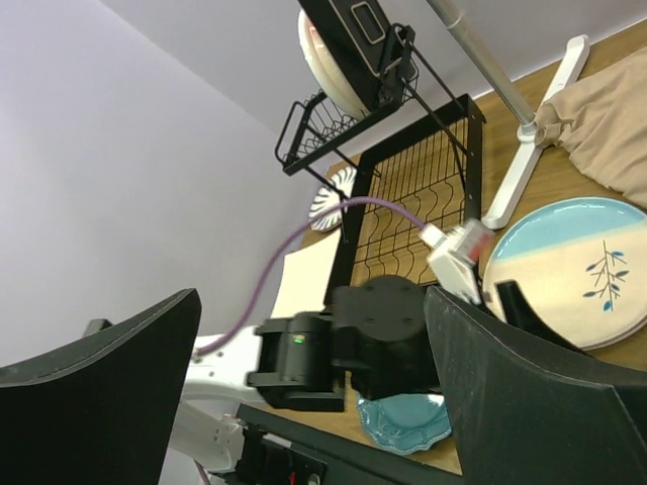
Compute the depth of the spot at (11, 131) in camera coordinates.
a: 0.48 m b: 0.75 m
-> b: 0.75 m
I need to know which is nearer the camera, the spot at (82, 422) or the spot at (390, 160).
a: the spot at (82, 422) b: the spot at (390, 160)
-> a: the spot at (82, 422)
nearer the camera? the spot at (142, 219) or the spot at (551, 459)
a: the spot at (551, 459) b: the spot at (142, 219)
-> a: the spot at (551, 459)
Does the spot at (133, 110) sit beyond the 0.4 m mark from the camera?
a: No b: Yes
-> b: Yes
